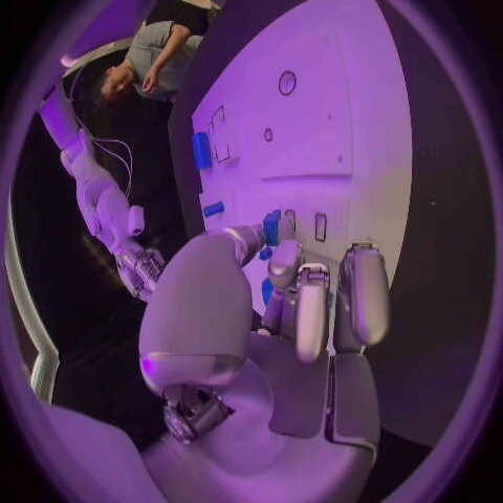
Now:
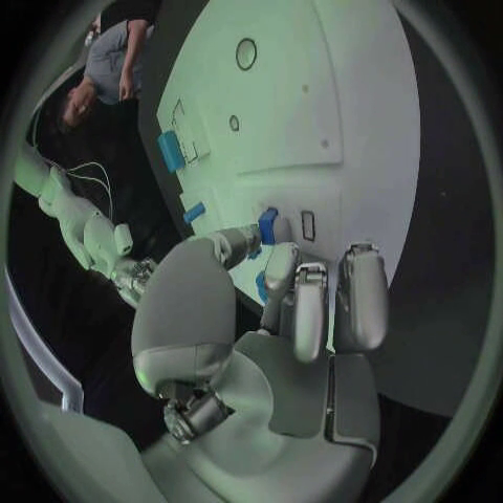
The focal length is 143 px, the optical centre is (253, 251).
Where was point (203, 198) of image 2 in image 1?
[224, 197]
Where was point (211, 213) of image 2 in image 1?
[228, 211]
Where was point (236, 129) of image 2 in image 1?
[269, 140]
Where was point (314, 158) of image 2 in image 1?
[330, 170]
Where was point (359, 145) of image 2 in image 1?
[364, 163]
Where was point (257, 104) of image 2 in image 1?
[289, 123]
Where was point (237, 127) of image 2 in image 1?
[270, 138]
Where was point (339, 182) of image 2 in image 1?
[347, 192]
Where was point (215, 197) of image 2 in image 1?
[236, 198]
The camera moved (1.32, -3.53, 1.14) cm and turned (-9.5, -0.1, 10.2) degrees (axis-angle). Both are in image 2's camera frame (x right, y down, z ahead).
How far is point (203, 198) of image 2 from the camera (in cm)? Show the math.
Same point in image 1: (224, 197)
Lens distortion: too large to triangulate
Depth ≈ 22.6 cm
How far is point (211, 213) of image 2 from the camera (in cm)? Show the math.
Same point in image 1: (228, 211)
Lens distortion: too large to triangulate
Depth ≈ 23.0 cm
